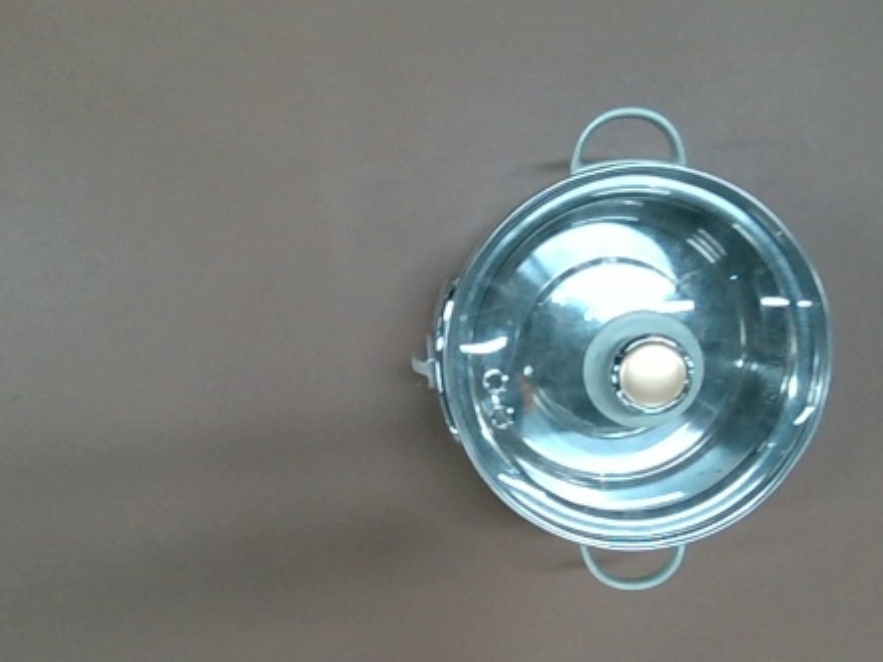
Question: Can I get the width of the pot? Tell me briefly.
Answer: I'd say 23.8 centimetres.

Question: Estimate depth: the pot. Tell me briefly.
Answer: 43.4 centimetres from the camera.

